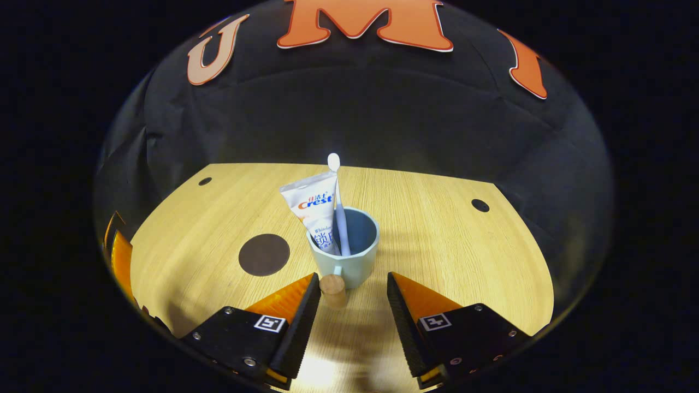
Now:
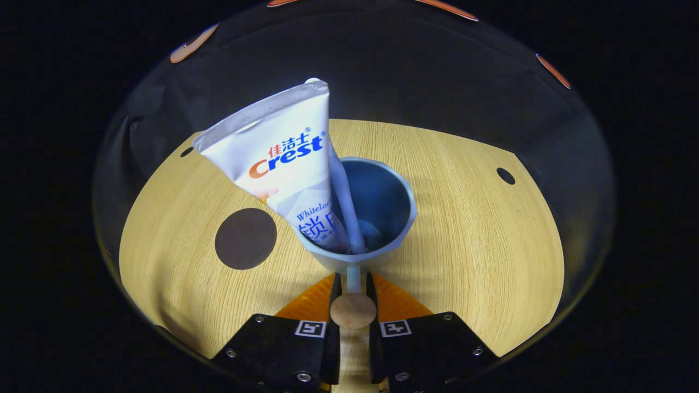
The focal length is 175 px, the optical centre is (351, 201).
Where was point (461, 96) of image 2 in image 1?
[437, 141]
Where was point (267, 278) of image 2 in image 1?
[281, 282]
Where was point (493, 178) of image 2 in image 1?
[467, 209]
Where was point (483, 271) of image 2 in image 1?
[453, 281]
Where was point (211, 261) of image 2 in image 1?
[234, 269]
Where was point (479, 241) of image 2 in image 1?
[448, 258]
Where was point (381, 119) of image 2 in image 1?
[373, 166]
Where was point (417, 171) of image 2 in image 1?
[398, 208]
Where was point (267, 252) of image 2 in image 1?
[282, 265]
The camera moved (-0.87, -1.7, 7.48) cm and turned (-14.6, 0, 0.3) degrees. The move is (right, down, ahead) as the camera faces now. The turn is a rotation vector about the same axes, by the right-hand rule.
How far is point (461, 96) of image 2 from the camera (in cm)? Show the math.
Match in image 1: (437, 141)
Lens distortion: too large to triangulate
Depth by eye ≈ 21.4 cm
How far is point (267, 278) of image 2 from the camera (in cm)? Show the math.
Match in image 1: (281, 282)
Lens distortion: too large to triangulate
Depth by eye ≈ 14.2 cm
